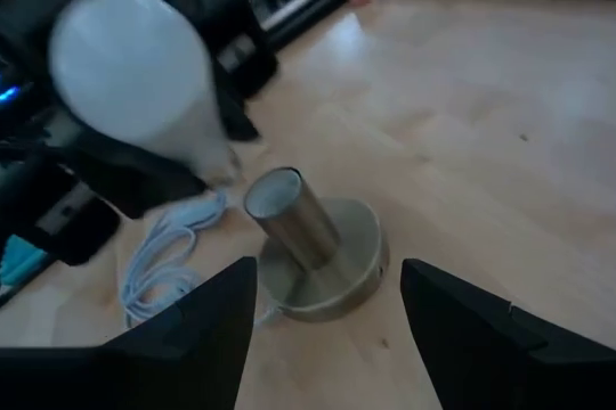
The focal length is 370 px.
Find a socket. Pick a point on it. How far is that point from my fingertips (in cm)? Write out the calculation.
Where the fingertips would meet: at (328, 270), depth ≈ 10.9 cm
Socket: at (318, 245), depth ≈ 23.6 cm
Forward = object depth − fingertip depth = 23.6 − 10.9 = 12.7 cm
Right of the fingertips ≈ 0.6 cm
Down from the fingertips ≈ 0.6 cm
Straight-line distance = √(forward² + right² + down²) = √(12.7² + 0.6² + 0.6²) = 12.7 cm
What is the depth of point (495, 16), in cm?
37.2
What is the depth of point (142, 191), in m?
0.209
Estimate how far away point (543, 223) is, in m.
0.215
